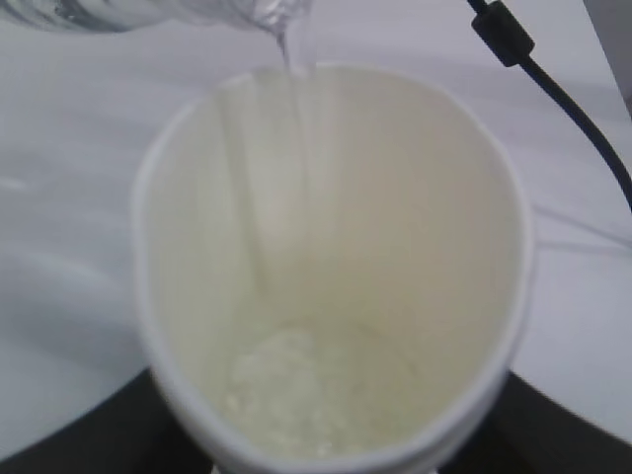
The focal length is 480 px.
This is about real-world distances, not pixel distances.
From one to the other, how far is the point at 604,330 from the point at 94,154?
0.267 meters

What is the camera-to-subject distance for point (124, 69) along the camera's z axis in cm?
33.8

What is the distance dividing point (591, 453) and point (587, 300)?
18.4cm

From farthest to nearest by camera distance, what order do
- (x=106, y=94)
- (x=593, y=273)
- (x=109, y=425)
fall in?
(x=106, y=94), (x=593, y=273), (x=109, y=425)

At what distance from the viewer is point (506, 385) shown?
82mm

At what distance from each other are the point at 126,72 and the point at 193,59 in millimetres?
49

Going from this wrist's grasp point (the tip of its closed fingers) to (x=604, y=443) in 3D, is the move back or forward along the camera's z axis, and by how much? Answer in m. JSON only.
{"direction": "back", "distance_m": 0.054}

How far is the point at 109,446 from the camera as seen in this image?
0.067m

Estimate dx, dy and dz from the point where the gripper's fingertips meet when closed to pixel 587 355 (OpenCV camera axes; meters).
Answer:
(0.110, 0.024, 0.083)

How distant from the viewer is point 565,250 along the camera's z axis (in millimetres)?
246

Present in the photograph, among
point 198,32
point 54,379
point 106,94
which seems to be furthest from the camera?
point 198,32

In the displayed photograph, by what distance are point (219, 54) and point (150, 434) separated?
0.340 m

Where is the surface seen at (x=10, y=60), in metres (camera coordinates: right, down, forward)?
(-0.210, -0.110, 0.337)

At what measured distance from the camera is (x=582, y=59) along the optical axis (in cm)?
39.1

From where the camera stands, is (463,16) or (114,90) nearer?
(114,90)

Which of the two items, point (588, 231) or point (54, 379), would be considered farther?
point (588, 231)

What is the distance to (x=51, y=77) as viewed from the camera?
12.76 inches

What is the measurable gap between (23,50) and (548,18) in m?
0.435

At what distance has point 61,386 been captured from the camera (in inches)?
6.88

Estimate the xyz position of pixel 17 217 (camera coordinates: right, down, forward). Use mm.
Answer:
(-141, -1, 232)

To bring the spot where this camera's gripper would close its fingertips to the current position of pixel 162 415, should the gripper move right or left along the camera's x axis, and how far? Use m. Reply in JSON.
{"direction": "left", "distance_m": 0.026}

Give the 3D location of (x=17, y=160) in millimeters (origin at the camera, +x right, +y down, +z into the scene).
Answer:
(-160, -32, 262)

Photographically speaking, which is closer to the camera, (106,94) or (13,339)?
(13,339)

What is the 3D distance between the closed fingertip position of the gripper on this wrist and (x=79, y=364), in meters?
0.110

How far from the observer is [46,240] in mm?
223

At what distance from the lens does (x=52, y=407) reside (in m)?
0.170
